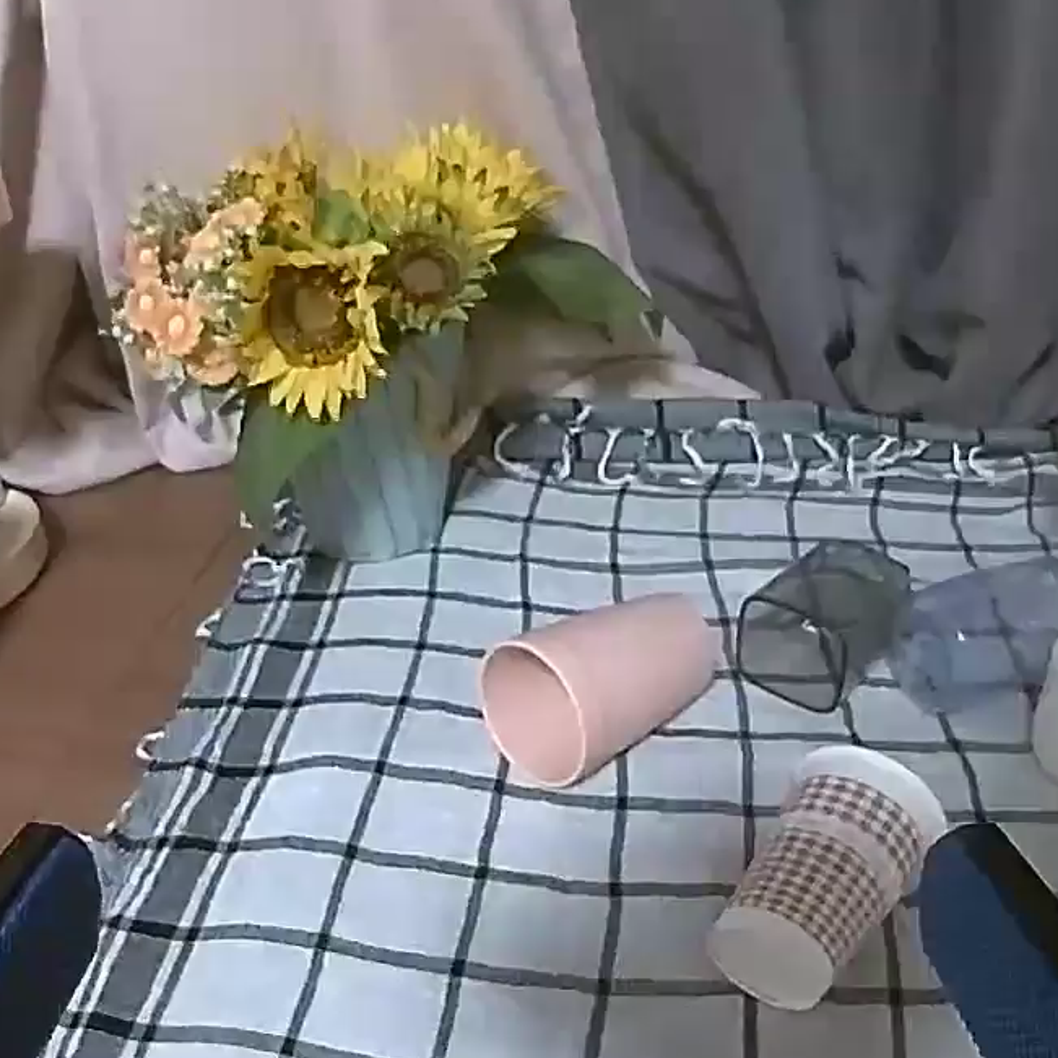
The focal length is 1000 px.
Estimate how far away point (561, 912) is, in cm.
40.5
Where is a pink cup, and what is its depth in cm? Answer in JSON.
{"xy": [579, 688], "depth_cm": 43.5}
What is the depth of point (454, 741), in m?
0.50
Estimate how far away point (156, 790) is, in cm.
47.3
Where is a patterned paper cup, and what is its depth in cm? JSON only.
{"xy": [858, 826], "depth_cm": 35.7}
